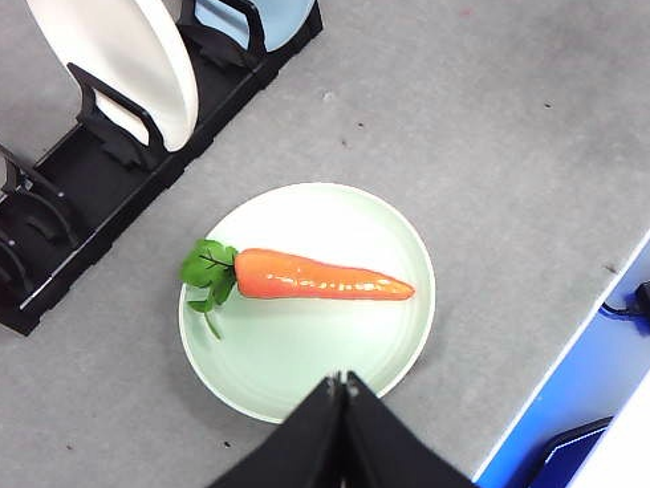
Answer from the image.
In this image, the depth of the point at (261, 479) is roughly 8.4 centimeters.
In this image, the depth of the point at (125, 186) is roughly 56.4 centimeters.
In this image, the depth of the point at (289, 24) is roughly 56.3 centimeters.
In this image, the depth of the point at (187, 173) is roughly 56.8 centimeters.
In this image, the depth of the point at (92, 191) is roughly 56.7 centimeters.
